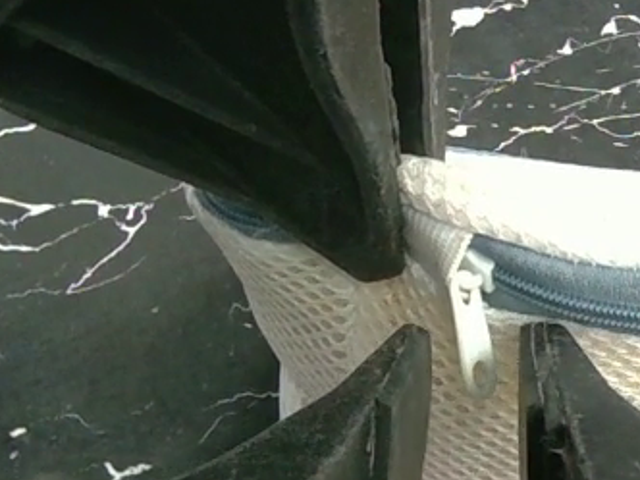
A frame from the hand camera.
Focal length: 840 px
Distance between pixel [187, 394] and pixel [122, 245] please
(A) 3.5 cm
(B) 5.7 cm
B

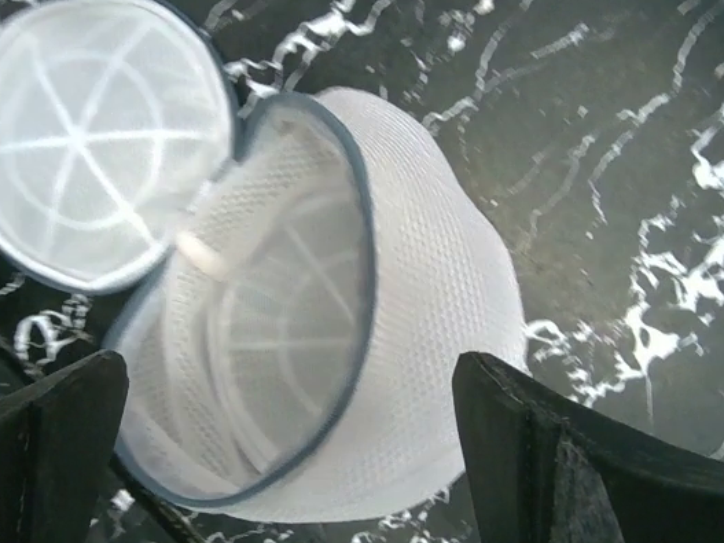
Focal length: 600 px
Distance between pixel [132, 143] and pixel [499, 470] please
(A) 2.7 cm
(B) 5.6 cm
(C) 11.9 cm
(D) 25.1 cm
D

